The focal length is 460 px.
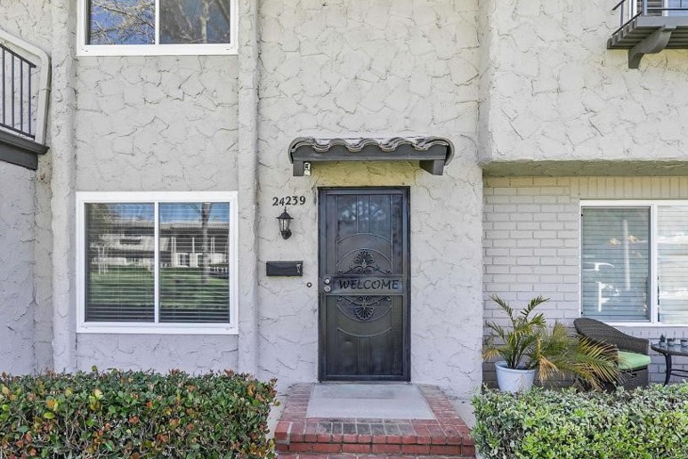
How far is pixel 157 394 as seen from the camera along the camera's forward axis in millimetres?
3083

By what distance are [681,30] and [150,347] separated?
6938 millimetres

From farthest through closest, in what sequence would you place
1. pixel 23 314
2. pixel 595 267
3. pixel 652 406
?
pixel 595 267 → pixel 23 314 → pixel 652 406

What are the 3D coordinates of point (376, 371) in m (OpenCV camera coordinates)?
(0.40, 1.80, 5.81)

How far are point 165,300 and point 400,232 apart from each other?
3.09m

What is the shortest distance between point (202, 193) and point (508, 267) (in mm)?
4086

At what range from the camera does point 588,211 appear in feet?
21.3

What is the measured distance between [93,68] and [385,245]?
4.34 metres

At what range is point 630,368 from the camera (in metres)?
5.38

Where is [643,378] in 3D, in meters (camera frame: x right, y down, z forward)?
(3.44, 1.73, 5.50)

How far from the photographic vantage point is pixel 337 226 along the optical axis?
19.4 feet

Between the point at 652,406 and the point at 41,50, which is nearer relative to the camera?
the point at 652,406

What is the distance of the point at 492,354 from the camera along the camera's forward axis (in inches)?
212

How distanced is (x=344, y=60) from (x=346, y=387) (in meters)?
4.04

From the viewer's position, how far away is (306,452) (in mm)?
4076

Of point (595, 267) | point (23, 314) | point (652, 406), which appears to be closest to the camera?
point (652, 406)

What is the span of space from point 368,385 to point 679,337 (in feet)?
13.7

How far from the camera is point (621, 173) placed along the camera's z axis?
6158 mm

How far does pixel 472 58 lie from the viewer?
599 cm

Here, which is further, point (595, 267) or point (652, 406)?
point (595, 267)

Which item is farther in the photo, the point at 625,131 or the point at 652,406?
the point at 625,131

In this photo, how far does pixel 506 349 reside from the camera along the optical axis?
546cm

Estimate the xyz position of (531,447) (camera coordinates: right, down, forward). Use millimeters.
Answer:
(1202, 1411, 3000)
